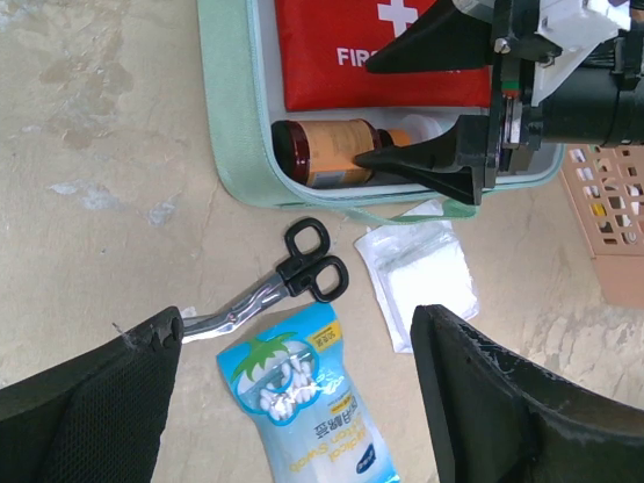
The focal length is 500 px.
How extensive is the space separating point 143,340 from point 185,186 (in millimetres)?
214

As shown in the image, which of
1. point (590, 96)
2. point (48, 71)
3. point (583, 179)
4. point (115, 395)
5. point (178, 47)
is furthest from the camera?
point (583, 179)

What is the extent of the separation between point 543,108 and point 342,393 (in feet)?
0.755

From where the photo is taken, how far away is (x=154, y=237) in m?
0.310

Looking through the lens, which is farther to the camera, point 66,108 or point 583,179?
point 583,179

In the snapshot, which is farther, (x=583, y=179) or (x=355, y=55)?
(x=583, y=179)

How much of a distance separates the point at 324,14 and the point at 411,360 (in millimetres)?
272

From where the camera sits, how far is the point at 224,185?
32.2cm

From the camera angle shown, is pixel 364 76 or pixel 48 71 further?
pixel 364 76

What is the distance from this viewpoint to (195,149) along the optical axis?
32.1 centimetres

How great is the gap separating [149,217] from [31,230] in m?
0.063

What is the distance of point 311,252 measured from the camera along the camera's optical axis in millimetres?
360

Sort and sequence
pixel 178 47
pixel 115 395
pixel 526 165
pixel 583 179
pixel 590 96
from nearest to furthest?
pixel 115 395, pixel 590 96, pixel 526 165, pixel 178 47, pixel 583 179

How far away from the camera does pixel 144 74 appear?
0.304 metres

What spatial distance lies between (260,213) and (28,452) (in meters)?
0.275

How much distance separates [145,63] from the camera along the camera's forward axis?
0.305 meters

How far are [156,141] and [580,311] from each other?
45.4cm

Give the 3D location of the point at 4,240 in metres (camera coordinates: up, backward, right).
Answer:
(0.000, -0.271, -0.172)

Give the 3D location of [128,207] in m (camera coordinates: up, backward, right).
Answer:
(0.021, -0.302, -0.117)

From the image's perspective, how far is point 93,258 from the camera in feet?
0.961

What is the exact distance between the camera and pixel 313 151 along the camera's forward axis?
0.302 meters

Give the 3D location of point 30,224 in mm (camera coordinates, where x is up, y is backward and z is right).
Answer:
(9, -277, -161)

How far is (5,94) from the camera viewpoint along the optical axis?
0.885 ft
